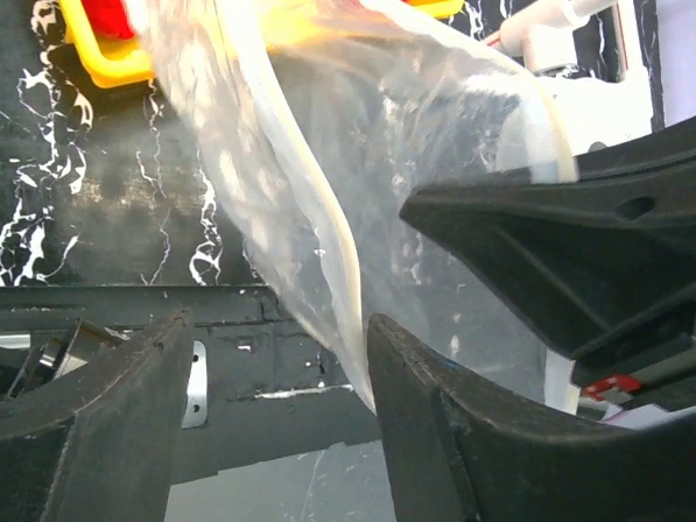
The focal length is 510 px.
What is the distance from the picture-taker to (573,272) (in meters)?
0.173

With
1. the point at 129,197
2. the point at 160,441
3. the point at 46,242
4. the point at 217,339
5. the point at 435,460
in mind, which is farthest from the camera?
the point at 217,339

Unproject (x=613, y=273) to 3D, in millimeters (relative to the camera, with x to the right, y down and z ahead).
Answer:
(81, 4, 165)

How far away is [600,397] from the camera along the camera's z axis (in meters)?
0.178

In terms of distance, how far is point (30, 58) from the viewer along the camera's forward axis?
34.5cm

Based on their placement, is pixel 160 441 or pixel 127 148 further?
pixel 127 148

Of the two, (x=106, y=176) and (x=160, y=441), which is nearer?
(x=160, y=441)

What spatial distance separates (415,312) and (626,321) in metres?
0.071

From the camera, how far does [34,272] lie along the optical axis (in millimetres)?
338

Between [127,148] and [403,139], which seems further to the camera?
[127,148]

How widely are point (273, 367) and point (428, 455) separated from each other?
0.365 metres

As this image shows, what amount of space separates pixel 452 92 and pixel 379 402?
0.099m

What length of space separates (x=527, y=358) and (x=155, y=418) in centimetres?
14.0

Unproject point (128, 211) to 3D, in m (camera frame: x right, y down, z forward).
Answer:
(-0.172, -0.039, 0.378)

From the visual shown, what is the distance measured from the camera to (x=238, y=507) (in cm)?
41.1

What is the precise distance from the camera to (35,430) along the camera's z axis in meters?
0.058

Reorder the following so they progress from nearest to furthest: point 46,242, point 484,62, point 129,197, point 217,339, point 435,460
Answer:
point 435,460
point 484,62
point 46,242
point 129,197
point 217,339

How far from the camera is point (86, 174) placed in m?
0.363

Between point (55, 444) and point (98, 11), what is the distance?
0.370m

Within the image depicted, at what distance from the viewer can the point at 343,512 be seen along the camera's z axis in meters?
0.466

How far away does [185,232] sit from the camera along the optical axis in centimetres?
40.3

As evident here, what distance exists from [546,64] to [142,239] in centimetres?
35.6

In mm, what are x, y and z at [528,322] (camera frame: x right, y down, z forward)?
(63, 22, 187)
